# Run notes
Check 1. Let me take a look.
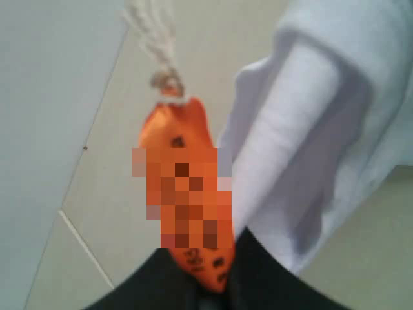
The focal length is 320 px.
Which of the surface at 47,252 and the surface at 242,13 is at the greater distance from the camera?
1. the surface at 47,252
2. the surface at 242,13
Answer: 1
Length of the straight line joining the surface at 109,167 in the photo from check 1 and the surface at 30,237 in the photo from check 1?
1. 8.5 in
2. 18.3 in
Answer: 1
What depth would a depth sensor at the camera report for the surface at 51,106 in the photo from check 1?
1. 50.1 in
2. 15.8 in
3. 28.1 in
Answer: 2
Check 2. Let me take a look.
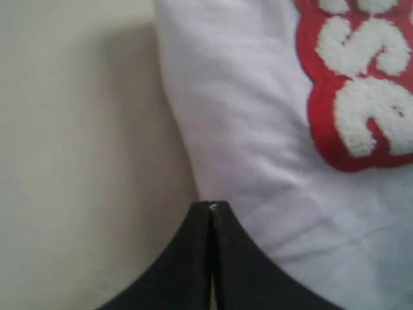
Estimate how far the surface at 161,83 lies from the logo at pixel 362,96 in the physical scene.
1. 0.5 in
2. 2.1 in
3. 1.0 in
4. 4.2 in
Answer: 4
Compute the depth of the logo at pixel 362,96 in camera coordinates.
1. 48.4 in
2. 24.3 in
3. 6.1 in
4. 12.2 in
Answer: 3
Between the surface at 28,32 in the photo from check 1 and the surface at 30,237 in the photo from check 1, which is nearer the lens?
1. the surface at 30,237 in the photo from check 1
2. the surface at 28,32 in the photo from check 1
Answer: 2
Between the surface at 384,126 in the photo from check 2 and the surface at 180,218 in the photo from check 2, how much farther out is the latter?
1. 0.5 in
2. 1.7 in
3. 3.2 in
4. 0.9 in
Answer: 4
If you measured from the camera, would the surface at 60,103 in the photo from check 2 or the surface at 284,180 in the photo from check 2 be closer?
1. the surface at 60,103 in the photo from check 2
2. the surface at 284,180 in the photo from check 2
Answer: 2
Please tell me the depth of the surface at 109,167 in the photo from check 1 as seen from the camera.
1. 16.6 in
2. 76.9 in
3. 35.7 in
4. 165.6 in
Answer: 1
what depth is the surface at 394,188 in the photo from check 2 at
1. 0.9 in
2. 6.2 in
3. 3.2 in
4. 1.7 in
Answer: 2
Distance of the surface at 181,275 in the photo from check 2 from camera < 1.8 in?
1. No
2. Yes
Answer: 1
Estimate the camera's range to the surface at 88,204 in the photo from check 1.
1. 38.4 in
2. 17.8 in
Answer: 2
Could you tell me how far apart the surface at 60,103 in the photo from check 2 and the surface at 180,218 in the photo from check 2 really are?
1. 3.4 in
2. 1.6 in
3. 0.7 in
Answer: 1
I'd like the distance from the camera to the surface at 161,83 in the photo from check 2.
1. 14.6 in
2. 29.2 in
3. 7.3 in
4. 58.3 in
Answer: 3
